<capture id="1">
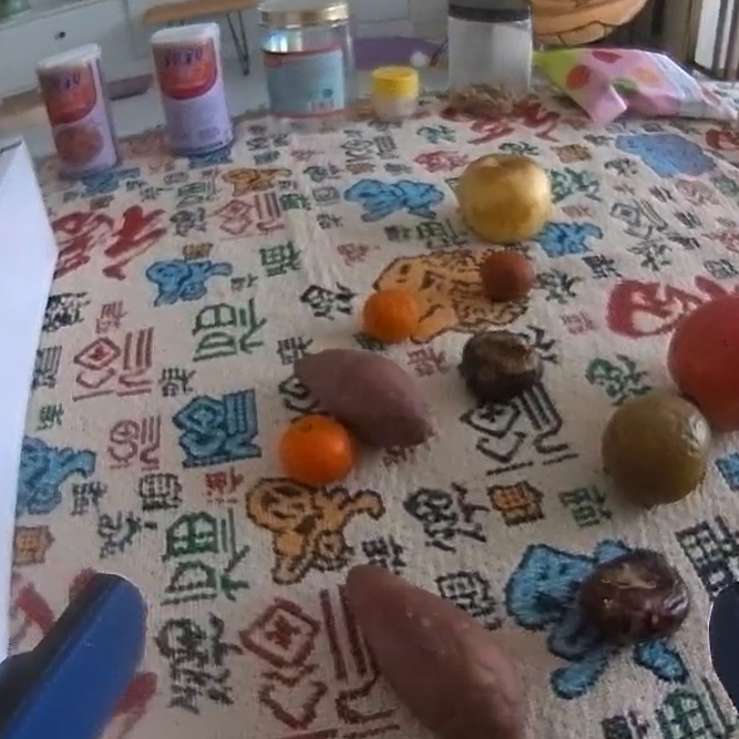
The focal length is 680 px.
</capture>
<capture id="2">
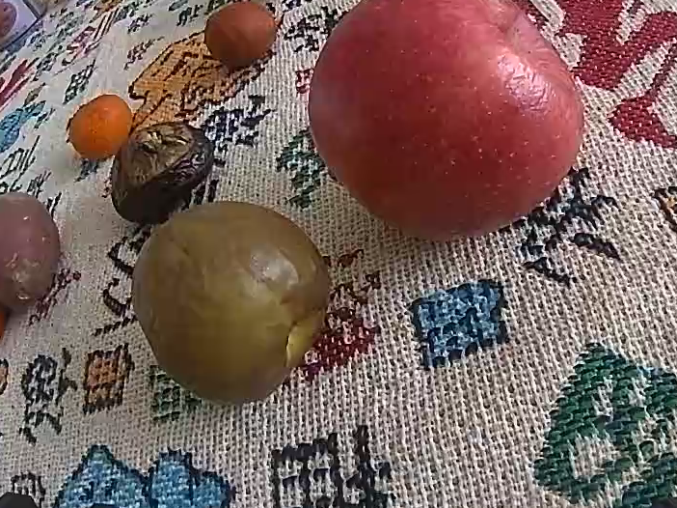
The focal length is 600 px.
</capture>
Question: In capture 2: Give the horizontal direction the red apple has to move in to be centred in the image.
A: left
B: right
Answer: A

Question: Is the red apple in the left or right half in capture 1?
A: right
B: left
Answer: A

